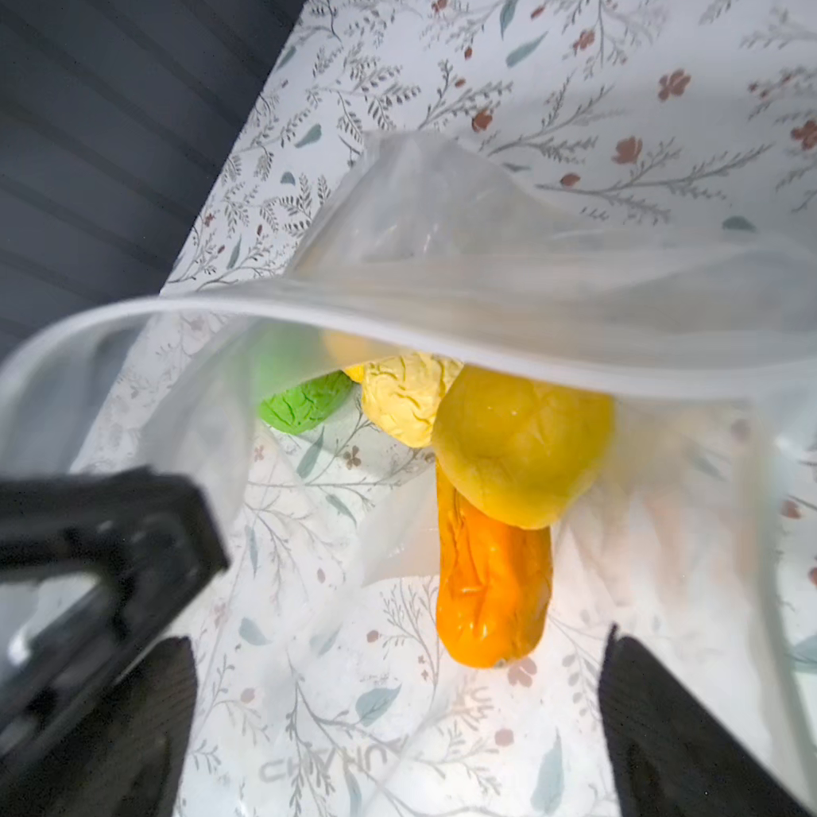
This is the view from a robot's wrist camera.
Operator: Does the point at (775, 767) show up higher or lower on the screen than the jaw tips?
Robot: In the frame, the point at (775, 767) appears lower than the jaw tips.
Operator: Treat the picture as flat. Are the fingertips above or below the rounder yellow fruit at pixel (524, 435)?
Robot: In the picture, the fingertips are below the rounder yellow fruit at pixel (524, 435).
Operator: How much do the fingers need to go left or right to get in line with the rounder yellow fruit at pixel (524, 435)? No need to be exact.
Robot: Around 40 millimeters to the right.
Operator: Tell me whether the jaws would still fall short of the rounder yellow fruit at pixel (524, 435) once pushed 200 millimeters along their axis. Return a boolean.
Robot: false
